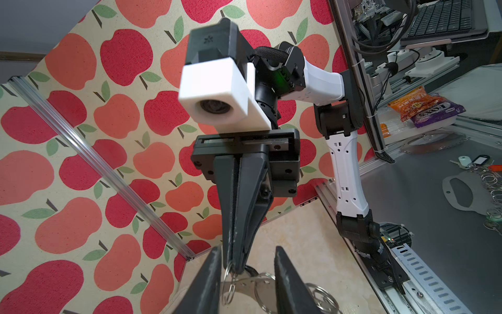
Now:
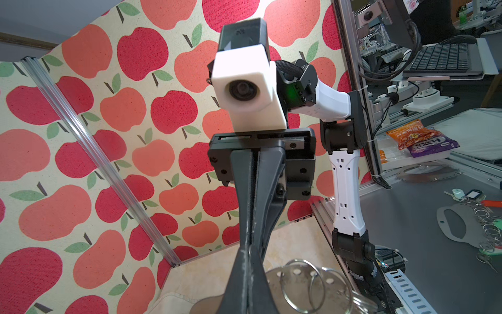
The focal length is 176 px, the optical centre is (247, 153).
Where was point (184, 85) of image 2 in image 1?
[174, 84]
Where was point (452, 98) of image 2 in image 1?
[457, 58]
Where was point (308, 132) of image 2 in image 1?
[292, 133]
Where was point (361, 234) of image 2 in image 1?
[364, 215]
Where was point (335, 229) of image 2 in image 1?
[338, 213]
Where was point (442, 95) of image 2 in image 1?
[447, 55]
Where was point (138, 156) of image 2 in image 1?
[139, 161]
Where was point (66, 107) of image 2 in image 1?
[61, 122]
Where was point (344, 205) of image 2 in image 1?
[346, 188]
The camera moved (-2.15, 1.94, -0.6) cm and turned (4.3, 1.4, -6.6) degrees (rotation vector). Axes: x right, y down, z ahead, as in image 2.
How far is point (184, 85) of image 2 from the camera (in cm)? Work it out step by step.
Match in image 1: (174, 84)
Lens distortion: small
Without the rotation = (174, 84) rotated by (-4.3, -1.4, 6.6) degrees = (179, 90)
Parallax in x = 179 - 184 = -5 px, too small to triangulate
Depth by eye ≈ 64.1 cm
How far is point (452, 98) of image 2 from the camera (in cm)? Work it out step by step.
Match in image 1: (457, 58)
Lens distortion: small, but non-square pixels can throw off triangulation
Depth by eye ≈ 95.8 cm
